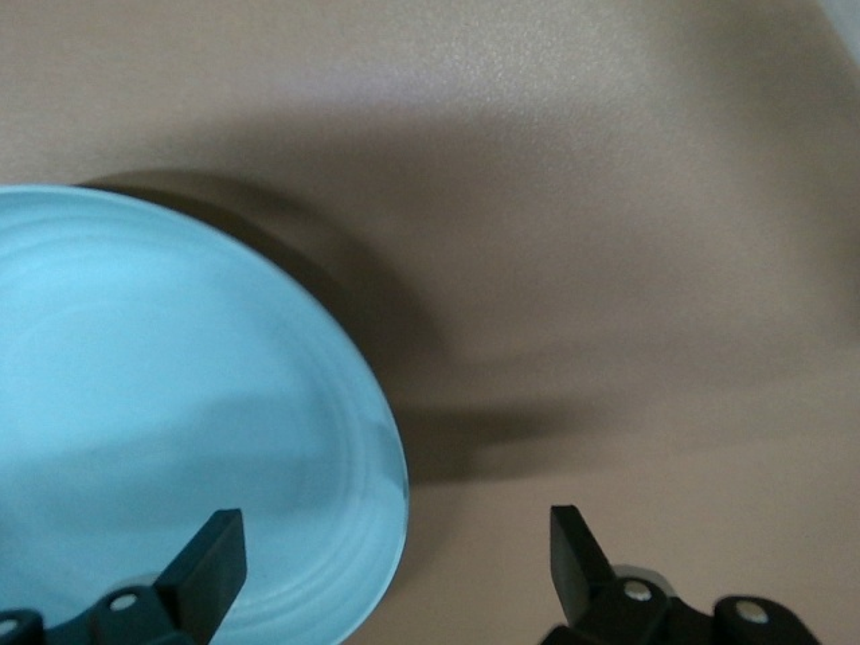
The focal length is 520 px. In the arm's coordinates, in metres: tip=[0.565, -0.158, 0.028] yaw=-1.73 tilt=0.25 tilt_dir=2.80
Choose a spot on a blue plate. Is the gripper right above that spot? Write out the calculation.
Blue plate: at (180, 383)
Where the gripper would land: (404, 471)
Offset right in the image ≈ -0.080 m
Offset up in the image ≈ 0.030 m
Image right, in the arm's axes = (cos(yaw), sin(yaw)) = (cos(-1.73), sin(-1.73)) = (-0.159, -0.987)
Image up, in the arm's axes = (-sin(yaw), cos(yaw)) = (0.987, -0.159)
Move = offset right * image right + offset up * image up = -0.080 * (-0.159, -0.987) + 0.030 * (0.987, -0.159) = (0.042, 0.074) m
Target = tip + move = (0.565, -0.158) + (0.042, 0.074) = (0.607, -0.084) m
Length of the move = sqrt(0.042^2 + 0.074^2) = 0.085 m
Lined up (within 0.02 m)? 0.085 >= 0.02, so no
